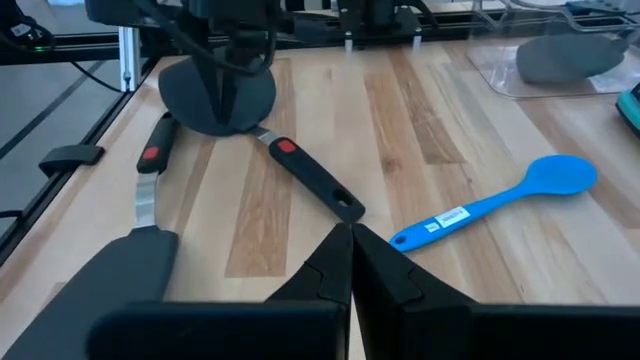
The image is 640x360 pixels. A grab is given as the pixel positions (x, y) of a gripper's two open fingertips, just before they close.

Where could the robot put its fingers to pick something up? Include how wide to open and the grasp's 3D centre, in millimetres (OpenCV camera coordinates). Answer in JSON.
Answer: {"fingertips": [[486, 191], [512, 219]], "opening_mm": 33, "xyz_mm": [151, 20, 274]}

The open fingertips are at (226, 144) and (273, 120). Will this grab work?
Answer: No

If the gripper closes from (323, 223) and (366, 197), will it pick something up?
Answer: No

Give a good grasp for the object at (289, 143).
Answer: [[268, 189], [326, 152]]

